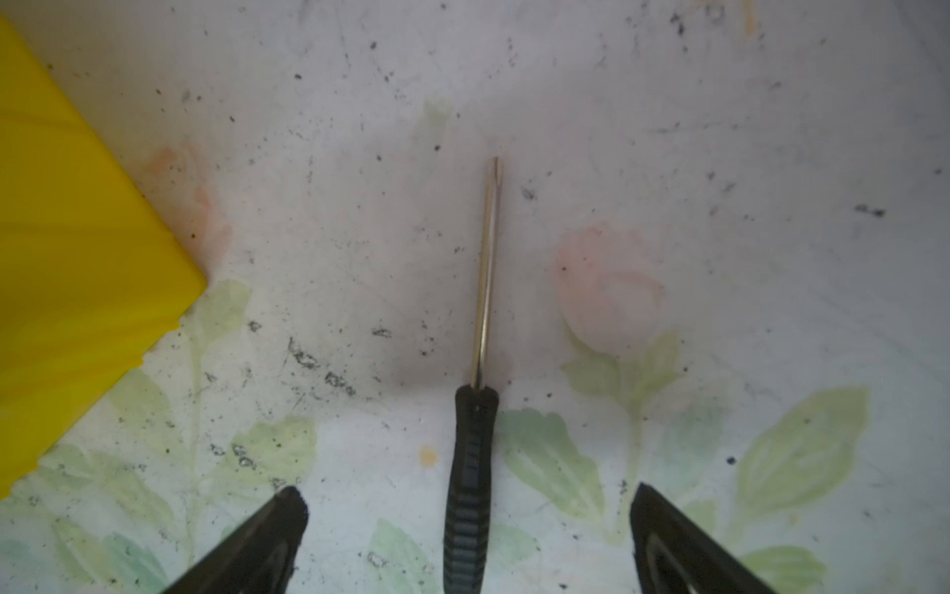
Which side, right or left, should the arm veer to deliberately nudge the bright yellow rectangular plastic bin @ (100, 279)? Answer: Left
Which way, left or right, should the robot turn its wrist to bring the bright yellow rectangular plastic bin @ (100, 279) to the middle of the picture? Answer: Left
